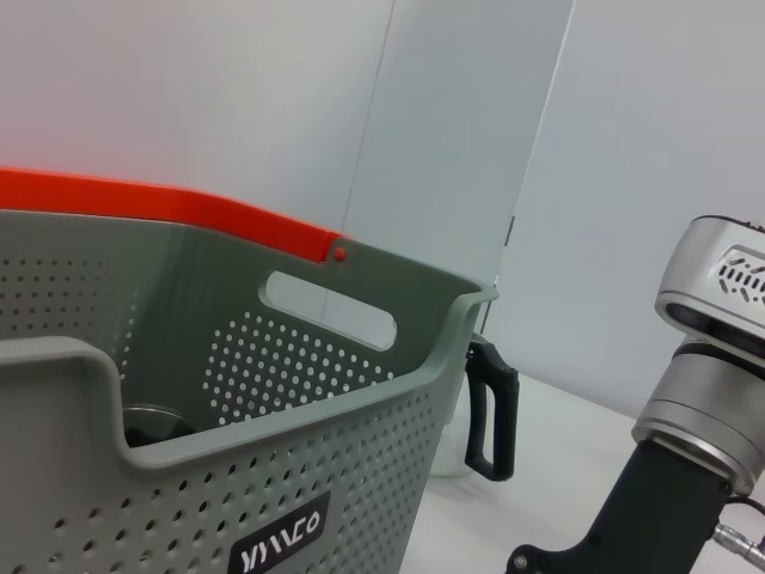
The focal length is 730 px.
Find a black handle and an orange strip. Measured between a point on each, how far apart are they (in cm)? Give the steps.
Black handle: at (487, 370), depth ≈ 58.3 cm
Orange strip: at (28, 190), depth ≈ 42.2 cm
Offset across the image ≈ 31.3 cm
Depth offset = 58.3 - 42.2 = 16.1 cm
Straight-line distance = √(offset across the image² + depth offset²) = √(31.3² + 16.1²) = 35.2 cm
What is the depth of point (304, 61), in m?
0.592
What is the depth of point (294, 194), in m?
0.633
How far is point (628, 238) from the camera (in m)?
0.940
